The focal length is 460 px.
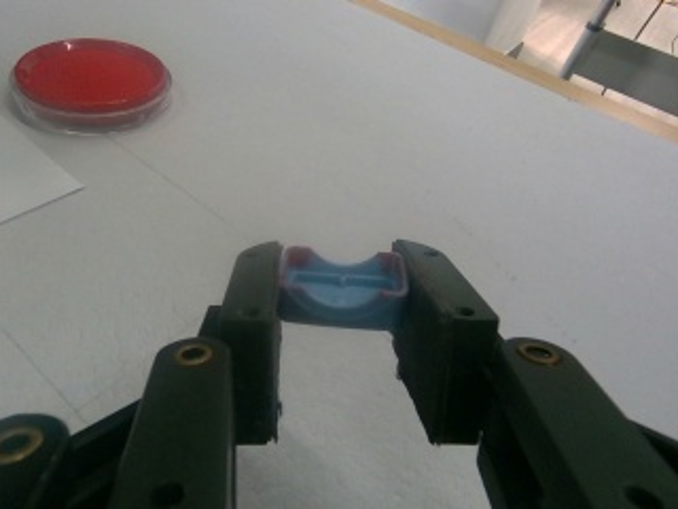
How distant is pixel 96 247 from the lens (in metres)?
0.174

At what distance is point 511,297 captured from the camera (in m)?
0.207

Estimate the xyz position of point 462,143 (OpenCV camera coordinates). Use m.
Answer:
(0.075, -0.068, 0.290)

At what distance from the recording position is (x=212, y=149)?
0.232 metres

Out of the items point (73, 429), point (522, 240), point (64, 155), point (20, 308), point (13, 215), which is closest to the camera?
point (73, 429)

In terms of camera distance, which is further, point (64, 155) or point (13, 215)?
point (64, 155)

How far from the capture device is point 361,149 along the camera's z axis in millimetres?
261

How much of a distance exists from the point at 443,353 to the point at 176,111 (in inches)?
8.98

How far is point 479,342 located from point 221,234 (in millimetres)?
143

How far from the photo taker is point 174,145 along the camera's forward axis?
228 mm

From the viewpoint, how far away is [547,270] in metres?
0.225

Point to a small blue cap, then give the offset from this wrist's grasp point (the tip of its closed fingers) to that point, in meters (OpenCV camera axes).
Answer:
(340,289), offset (0.002, 0.000, -0.032)

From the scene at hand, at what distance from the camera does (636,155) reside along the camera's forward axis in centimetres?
32.6

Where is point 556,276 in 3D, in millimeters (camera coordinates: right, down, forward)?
(100, 10, 223)

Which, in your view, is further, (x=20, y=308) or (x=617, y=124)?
(x=617, y=124)

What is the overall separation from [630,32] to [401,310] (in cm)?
190.0

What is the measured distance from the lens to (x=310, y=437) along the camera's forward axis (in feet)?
0.471
